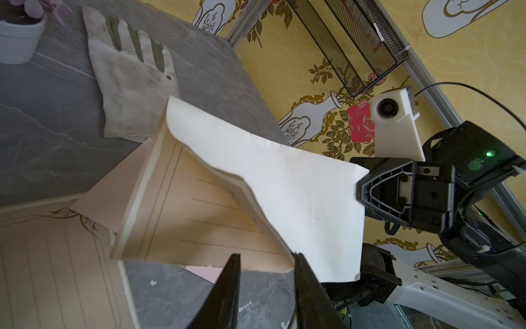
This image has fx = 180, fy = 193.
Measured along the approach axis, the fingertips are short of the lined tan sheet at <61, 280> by 4.0 cm.
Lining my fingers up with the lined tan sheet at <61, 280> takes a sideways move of 18.4 cm to the left.
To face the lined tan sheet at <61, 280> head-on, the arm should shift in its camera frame down.
